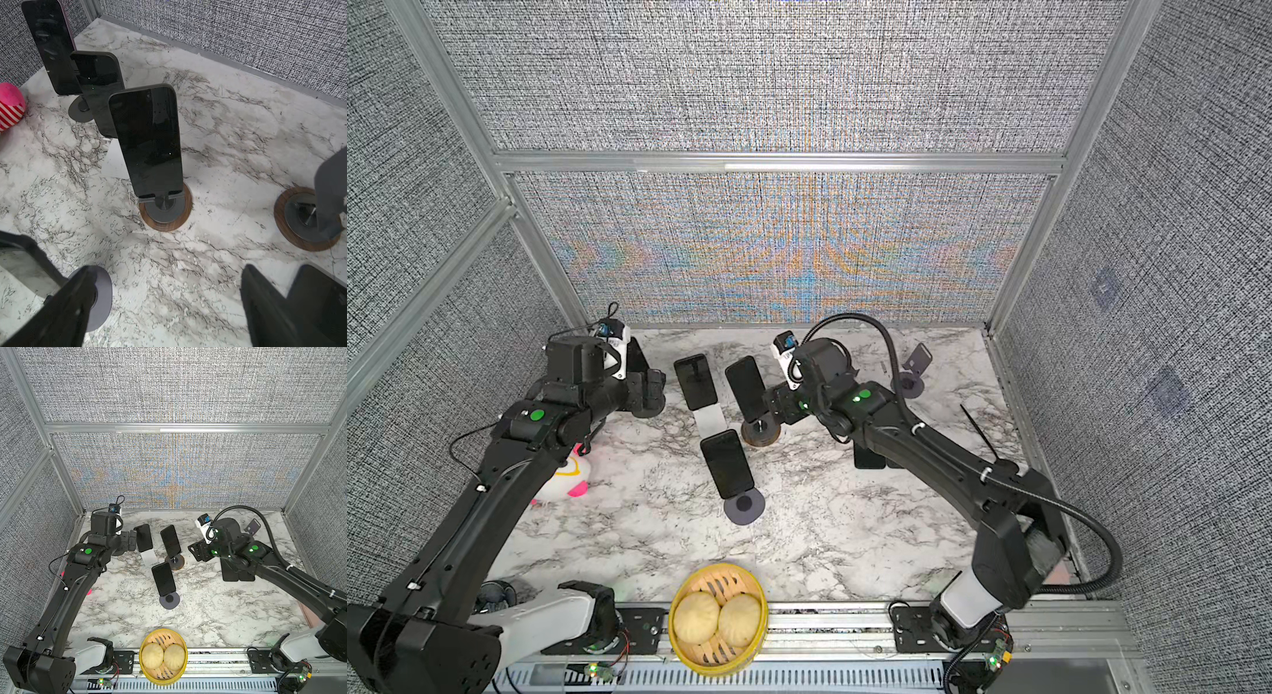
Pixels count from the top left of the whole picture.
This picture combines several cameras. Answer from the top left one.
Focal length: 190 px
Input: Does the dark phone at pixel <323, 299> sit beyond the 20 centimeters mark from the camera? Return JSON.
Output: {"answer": true}
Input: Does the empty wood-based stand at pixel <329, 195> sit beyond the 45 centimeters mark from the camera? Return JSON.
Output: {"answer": false}
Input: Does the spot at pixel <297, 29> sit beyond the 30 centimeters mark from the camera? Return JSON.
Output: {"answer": true}
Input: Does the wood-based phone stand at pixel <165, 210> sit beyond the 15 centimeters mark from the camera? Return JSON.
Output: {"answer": true}
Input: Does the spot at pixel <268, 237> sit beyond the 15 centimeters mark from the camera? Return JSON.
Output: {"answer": true}
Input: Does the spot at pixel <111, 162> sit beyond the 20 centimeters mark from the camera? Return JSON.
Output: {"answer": true}
